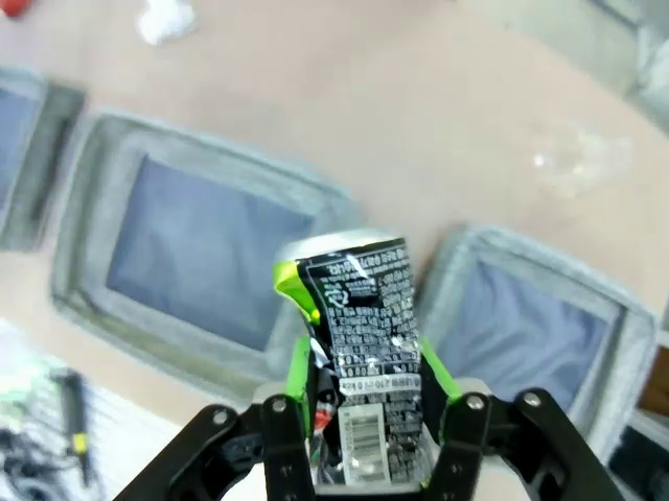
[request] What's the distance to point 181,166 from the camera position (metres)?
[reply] 0.378 m
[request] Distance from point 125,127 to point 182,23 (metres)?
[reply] 0.142 m
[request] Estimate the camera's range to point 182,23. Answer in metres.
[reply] 0.360 m
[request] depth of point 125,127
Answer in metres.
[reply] 0.349 m
